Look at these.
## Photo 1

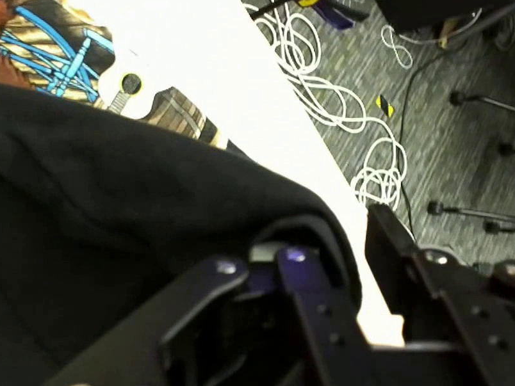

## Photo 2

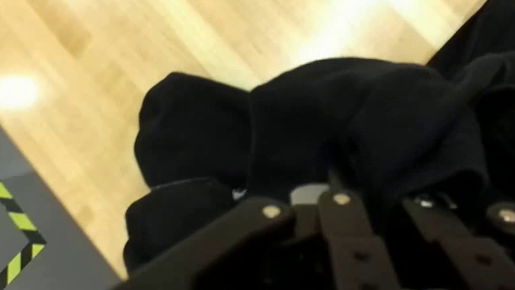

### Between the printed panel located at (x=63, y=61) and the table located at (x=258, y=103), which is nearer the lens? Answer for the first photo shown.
Closer: the printed panel

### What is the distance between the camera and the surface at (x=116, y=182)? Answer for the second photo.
16.3 in or so.

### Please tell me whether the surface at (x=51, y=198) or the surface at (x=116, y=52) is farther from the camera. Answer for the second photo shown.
That would be the surface at (x=51, y=198).

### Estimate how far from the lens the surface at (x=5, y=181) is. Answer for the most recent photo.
That's 62.1 in.

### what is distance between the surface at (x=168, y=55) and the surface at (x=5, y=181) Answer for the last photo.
I'd say 55.2 in.

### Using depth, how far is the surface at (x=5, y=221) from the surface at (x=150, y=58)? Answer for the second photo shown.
Close to 56.0 in.

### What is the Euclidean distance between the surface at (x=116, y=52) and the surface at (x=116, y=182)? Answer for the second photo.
Just about 4.2 in.

